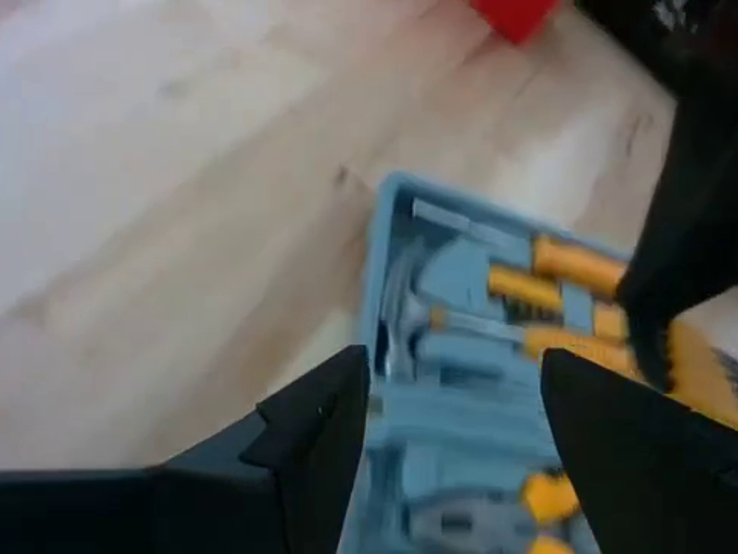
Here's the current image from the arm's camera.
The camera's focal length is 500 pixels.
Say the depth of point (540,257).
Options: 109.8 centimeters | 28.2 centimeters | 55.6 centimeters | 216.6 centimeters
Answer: 28.2 centimeters
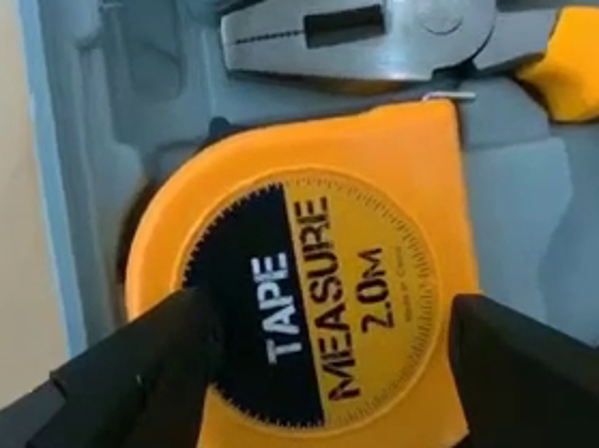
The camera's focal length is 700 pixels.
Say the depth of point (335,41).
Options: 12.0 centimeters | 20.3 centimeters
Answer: 12.0 centimeters
